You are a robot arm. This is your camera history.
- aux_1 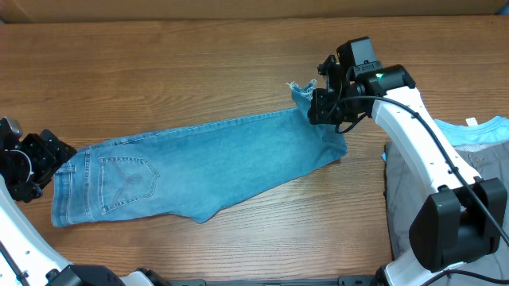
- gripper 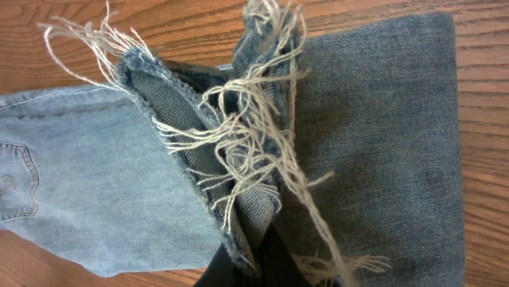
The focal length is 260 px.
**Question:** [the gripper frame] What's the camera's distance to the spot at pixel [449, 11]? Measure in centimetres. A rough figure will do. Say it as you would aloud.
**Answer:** Seventeen centimetres.

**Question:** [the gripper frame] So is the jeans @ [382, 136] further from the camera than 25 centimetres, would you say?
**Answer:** No.

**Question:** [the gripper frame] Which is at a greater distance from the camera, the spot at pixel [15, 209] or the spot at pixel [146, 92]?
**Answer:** The spot at pixel [15, 209].

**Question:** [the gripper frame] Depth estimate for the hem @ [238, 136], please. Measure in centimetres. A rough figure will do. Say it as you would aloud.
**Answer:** Nine centimetres.

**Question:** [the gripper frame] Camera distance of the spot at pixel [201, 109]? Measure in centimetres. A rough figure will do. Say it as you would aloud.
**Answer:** Nine centimetres.

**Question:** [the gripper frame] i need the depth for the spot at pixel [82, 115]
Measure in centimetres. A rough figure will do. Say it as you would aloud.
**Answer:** Thirty-three centimetres.

